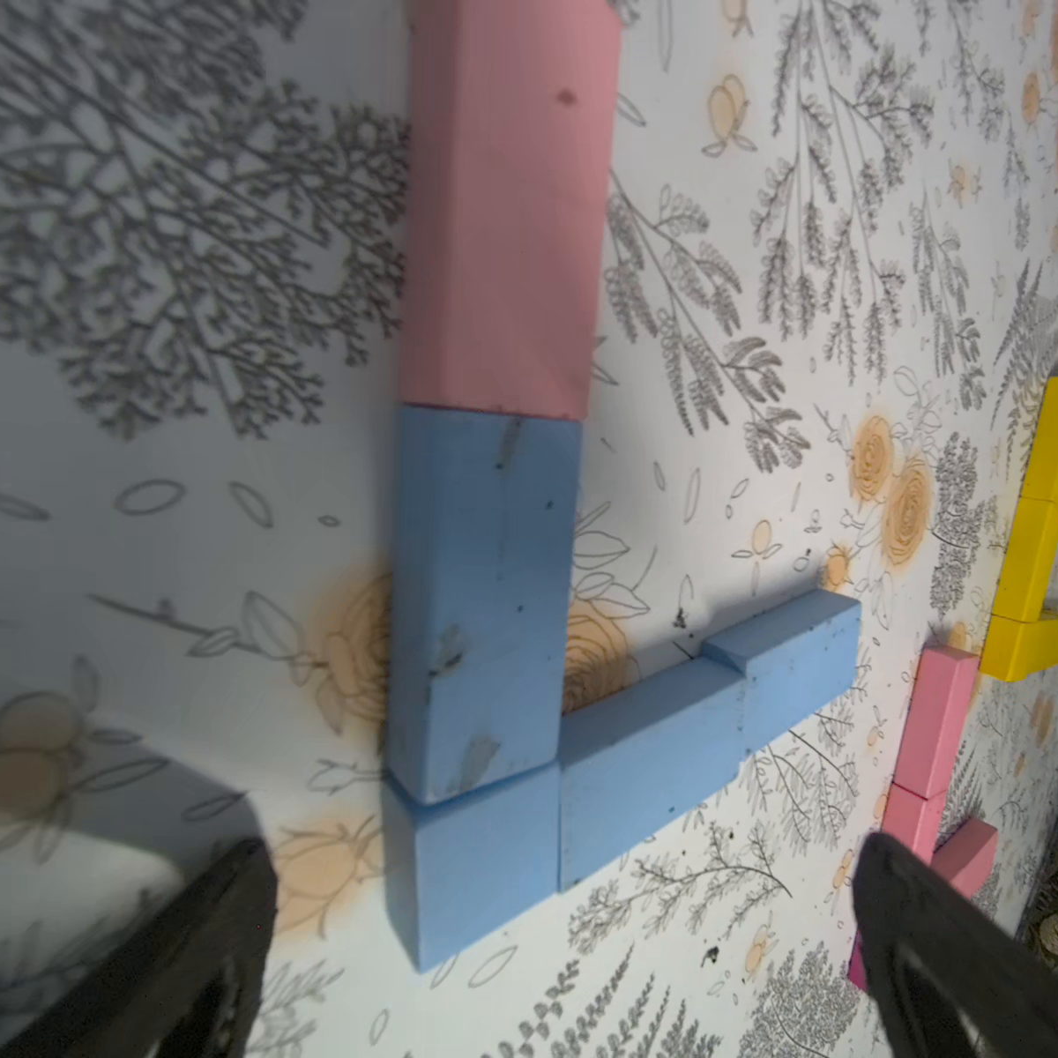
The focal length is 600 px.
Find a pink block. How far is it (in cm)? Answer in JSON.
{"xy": [515, 68], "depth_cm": 8.4}
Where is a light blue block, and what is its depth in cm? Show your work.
Pixel: (486, 512)
Opposite edges: (474, 788), (491, 414)
Span in the image = √((491 − 474)² + (788 − 414)²) = 374 px
True span ≈ 5.9 cm
Depth = focal length × true span ÷ span in the image = 600 × 5.9 ÷ 374 = 9.5 cm
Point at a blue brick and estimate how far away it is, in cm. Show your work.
Pixel: (791, 648)
Opposite edges: (771, 609), (816, 709)
Span in the image = √((816 − 771)² + (709 − 609)²) = 110 px
True span ≈ 3.1 cm
Depth = focal length × true span ÷ span in the image = 600 × 3.1 ÷ 110 = 16.9 cm
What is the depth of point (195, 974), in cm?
8.1
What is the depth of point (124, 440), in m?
0.076
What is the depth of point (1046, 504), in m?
0.305
